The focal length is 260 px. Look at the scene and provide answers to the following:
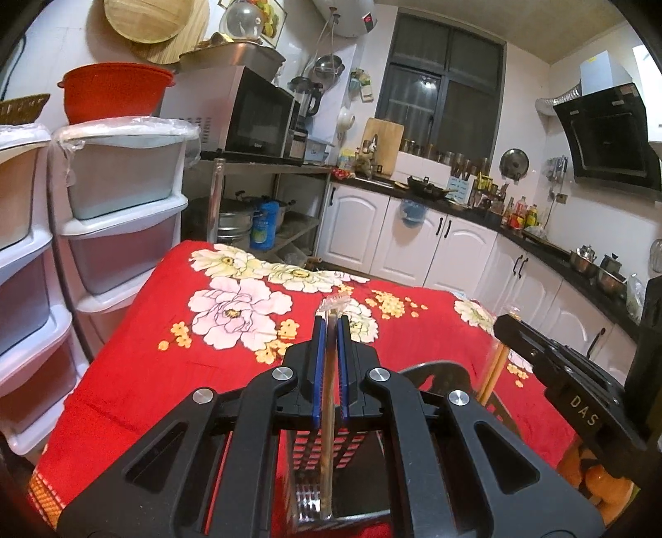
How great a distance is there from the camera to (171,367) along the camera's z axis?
250 mm

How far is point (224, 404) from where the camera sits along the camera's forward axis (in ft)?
0.224

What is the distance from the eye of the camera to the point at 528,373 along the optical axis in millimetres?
347

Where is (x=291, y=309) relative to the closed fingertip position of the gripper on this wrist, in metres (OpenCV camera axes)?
(-0.063, 0.037, 0.275)

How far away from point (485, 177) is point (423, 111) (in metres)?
0.830

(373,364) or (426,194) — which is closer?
(373,364)

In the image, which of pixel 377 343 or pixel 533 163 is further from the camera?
pixel 533 163

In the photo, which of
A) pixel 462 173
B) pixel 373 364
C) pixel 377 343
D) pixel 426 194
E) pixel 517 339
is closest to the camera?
pixel 373 364

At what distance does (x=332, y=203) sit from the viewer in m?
1.713

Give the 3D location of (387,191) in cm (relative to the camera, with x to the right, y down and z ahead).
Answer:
(37.6, -48.0, 160.5)

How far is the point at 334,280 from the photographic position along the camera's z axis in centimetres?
53.4

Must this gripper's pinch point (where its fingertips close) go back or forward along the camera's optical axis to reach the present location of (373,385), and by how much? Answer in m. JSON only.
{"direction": "back", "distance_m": 0.056}

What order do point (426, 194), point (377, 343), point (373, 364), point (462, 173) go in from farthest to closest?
point (462, 173) > point (426, 194) > point (377, 343) > point (373, 364)

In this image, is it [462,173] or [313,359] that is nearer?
[313,359]

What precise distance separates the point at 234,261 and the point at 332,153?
5.483ft

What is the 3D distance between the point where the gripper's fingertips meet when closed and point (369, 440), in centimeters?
9.9

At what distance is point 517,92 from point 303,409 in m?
2.793

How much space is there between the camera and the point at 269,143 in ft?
2.660

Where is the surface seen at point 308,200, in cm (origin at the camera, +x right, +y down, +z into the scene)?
(-15.0, -44.0, 172.2)

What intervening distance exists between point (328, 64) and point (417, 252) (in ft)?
5.060

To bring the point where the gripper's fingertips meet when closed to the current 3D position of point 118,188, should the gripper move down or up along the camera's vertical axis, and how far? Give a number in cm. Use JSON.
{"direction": "up", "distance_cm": 18.0}

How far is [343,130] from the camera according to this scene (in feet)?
6.184

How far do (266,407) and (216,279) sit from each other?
1.306ft

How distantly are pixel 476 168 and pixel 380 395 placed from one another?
236.5cm

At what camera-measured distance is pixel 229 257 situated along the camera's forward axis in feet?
1.649

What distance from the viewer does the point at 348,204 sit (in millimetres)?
1690

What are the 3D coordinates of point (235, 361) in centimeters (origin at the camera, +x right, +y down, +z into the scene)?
(-12.1, 12.3, 29.4)
